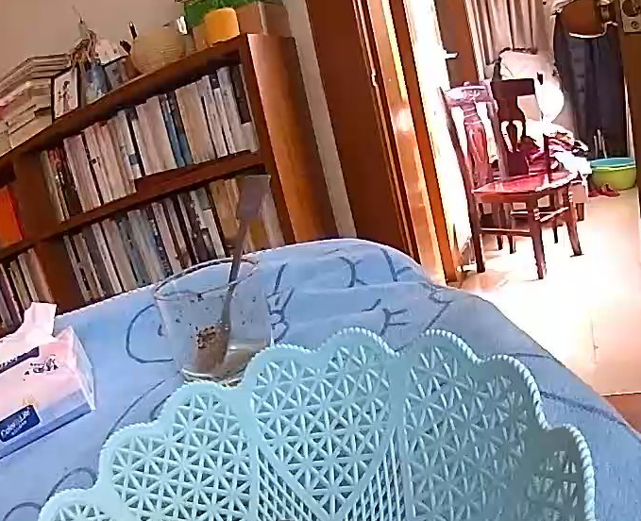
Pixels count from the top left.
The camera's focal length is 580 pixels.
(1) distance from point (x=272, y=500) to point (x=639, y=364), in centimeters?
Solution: 176.1 centimeters
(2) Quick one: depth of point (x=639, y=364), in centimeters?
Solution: 163.9 centimeters
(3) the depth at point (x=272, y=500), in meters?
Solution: 0.234 meters
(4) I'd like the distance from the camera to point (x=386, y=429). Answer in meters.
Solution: 0.222 meters
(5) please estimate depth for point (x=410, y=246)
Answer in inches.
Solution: 57.4 inches
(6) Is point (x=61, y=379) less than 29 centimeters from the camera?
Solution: No
